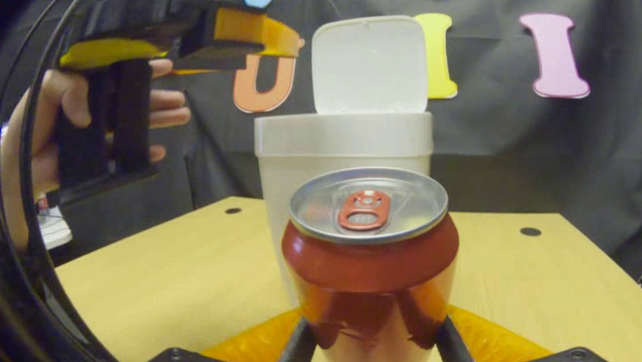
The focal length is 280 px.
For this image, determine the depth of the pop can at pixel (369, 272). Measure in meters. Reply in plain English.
The pop can at pixel (369, 272) sits 0.078 meters from the camera.
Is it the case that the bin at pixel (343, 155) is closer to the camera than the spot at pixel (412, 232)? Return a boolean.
false
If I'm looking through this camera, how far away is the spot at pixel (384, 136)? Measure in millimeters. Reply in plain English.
The camera is separated from the spot at pixel (384, 136) by 252 millimeters.
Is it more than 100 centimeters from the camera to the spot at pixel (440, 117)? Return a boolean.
false
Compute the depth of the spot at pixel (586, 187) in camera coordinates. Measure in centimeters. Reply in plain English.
The spot at pixel (586, 187) sits 48.8 centimeters from the camera.
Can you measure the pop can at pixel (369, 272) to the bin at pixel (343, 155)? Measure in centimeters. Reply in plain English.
The bin at pixel (343, 155) lies at a distance from the pop can at pixel (369, 272) of about 20.2 centimeters.
